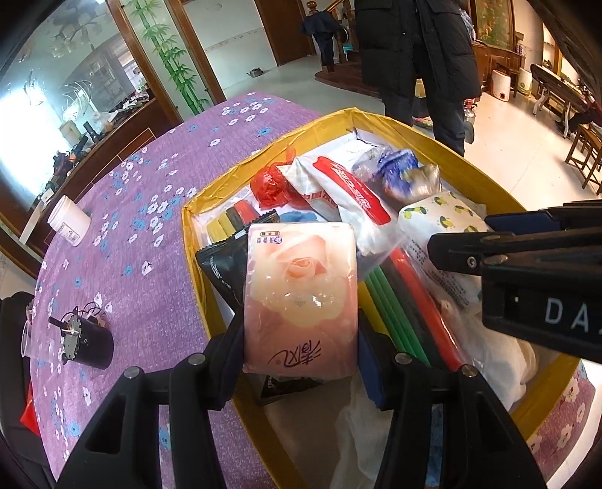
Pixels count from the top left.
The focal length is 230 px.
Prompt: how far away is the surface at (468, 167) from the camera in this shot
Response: 0.143 meters

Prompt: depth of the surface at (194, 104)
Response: 0.981 meters

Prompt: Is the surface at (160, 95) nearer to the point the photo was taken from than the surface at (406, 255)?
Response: no

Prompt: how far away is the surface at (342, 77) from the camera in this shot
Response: 2.161 meters

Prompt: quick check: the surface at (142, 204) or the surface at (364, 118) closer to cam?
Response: the surface at (364, 118)

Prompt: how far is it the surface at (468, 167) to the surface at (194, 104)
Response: 1.336 meters

